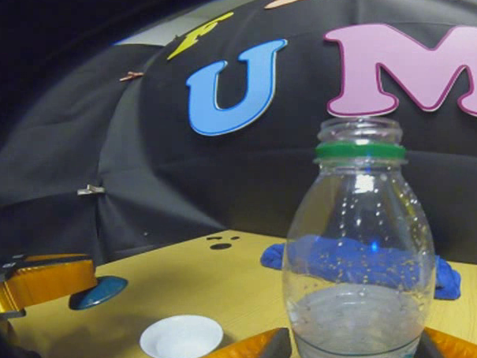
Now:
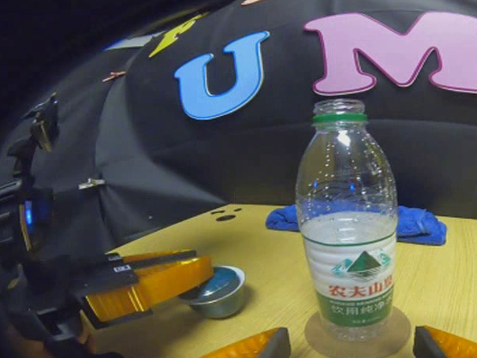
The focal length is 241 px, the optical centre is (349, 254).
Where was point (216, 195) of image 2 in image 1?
[215, 219]
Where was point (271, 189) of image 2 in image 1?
[273, 219]
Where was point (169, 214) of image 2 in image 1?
[165, 233]
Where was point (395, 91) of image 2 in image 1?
[419, 116]
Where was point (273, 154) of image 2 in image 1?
[279, 181]
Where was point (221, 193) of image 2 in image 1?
[220, 218]
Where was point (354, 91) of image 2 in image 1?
[373, 113]
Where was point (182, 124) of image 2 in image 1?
[187, 138]
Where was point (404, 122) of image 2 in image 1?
[425, 154]
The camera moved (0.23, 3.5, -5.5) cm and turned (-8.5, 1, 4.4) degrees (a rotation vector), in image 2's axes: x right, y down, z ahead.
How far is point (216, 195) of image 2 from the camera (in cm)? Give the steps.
In image 1: (215, 219)
Lens distortion: too large to triangulate
Estimated depth ≈ 63.2 cm
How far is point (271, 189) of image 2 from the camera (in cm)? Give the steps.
In image 1: (273, 219)
Lens distortion: too large to triangulate
Estimated depth ≈ 64.6 cm
